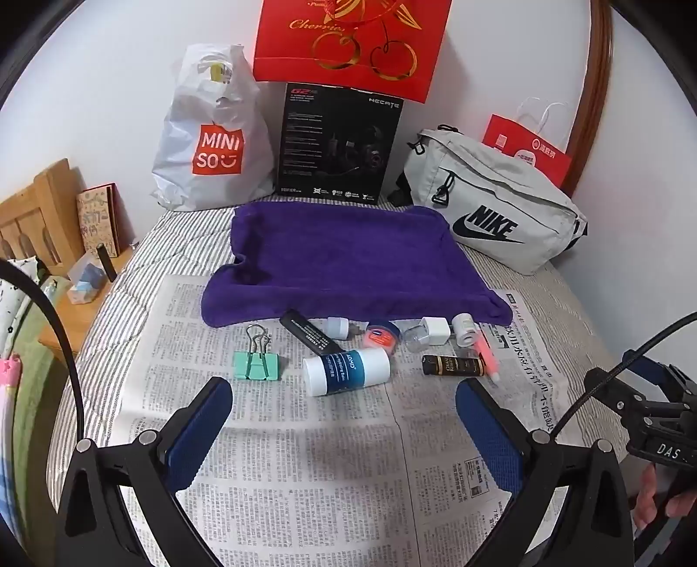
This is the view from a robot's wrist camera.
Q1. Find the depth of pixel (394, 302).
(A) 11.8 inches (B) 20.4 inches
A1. (A)

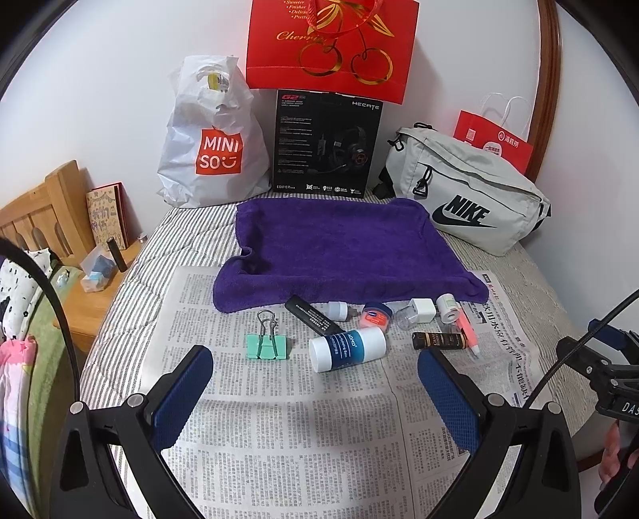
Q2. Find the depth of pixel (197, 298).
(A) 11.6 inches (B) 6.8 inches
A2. (A)

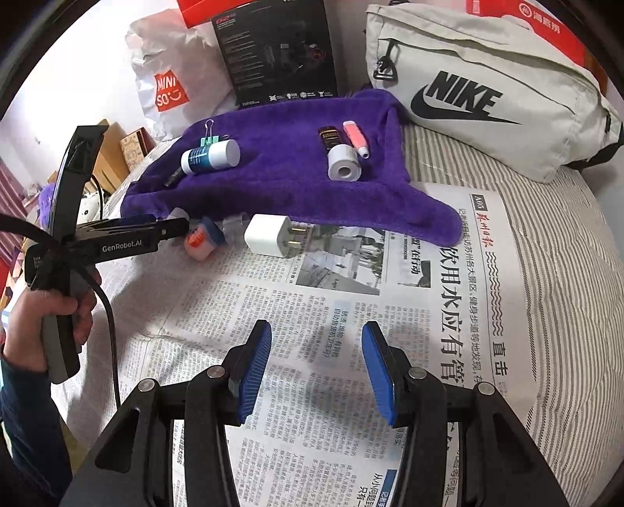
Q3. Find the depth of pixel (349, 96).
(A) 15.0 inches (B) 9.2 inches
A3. (A)

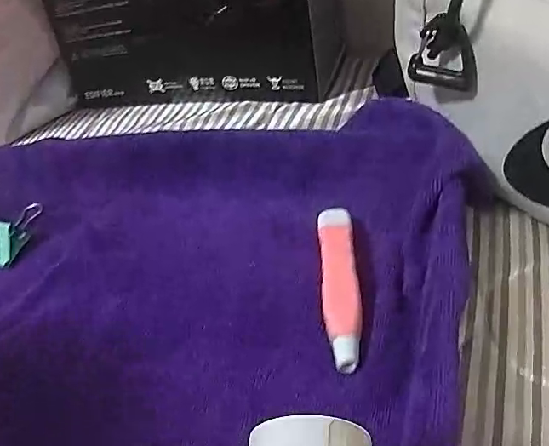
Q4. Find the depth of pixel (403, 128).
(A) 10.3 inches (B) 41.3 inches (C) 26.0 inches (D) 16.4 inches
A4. (A)

